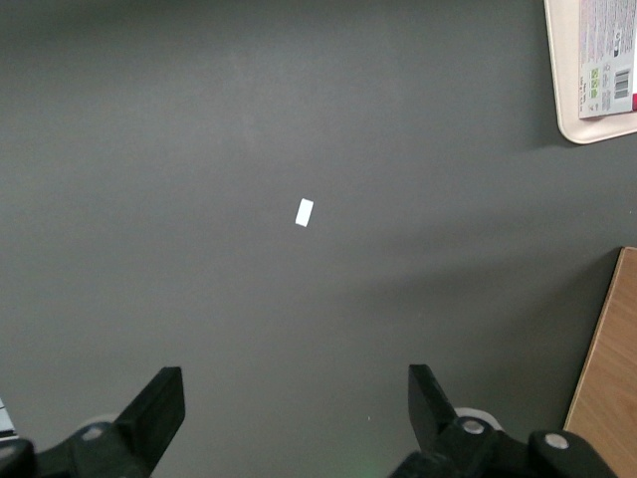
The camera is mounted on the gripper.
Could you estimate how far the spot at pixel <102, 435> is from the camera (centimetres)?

That's 10 centimetres.

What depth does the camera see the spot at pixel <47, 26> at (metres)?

Looks like 0.53 metres.

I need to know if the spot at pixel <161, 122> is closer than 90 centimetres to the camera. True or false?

True

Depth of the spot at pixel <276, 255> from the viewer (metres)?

Approximately 0.58 metres.

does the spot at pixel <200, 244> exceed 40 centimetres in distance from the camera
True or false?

True

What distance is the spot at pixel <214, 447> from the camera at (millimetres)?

Maybe 670 millimetres.

